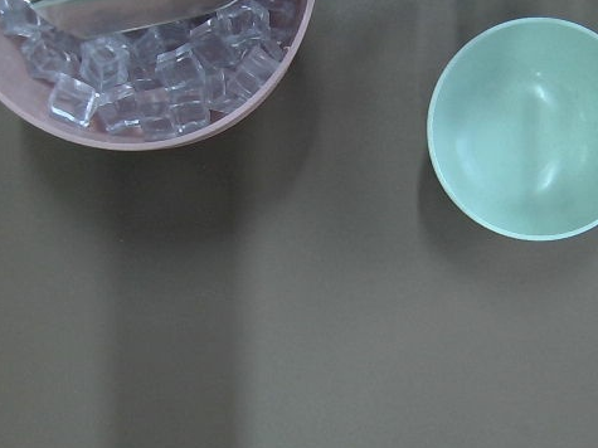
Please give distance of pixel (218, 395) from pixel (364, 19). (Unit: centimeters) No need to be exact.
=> 28 centimeters.
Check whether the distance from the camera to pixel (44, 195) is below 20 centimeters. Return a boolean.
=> False
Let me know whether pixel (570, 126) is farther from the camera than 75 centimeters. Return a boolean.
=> False
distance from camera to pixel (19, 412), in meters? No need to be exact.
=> 0.41 meters.
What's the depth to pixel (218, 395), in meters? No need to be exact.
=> 0.40 meters.
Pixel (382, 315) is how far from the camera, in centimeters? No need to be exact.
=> 40 centimeters.
